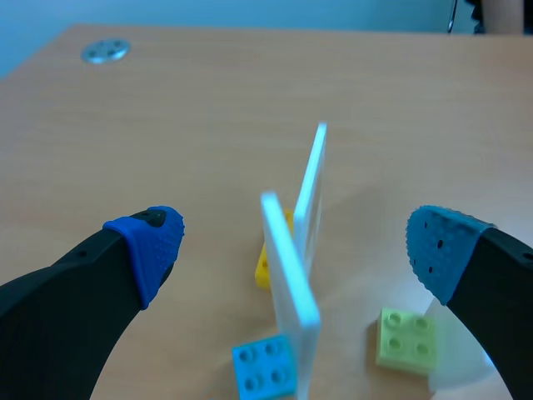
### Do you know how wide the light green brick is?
Best guess: 3.3 cm.

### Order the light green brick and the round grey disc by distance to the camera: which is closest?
The light green brick is closer.

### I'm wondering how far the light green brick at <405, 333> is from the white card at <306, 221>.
approx 10.0 cm

